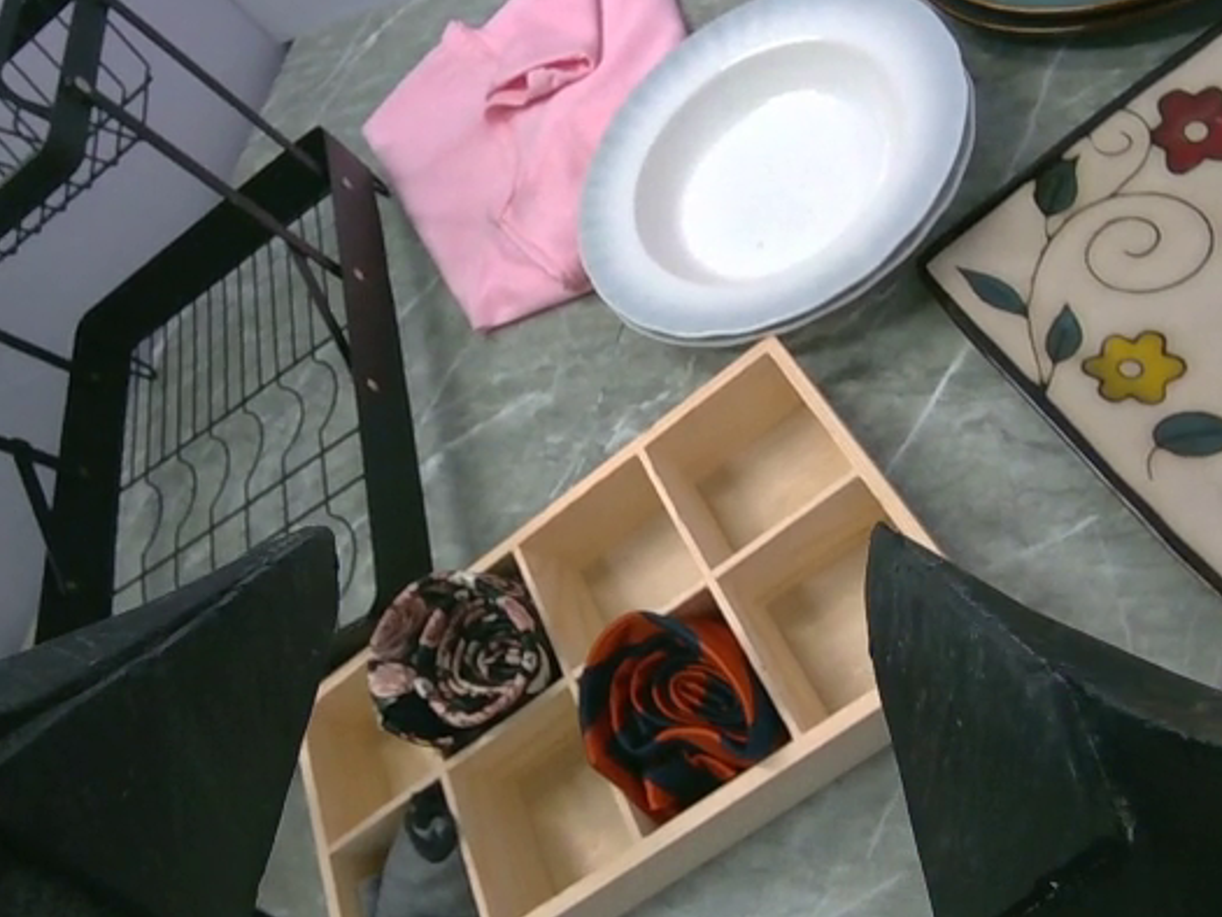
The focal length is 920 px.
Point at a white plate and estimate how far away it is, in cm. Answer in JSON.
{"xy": [778, 157], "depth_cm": 48.8}
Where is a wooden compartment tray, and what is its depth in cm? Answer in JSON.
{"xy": [741, 510], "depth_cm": 43.4}
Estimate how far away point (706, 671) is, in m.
0.368
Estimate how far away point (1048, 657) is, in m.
0.089
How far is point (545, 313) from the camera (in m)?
0.563
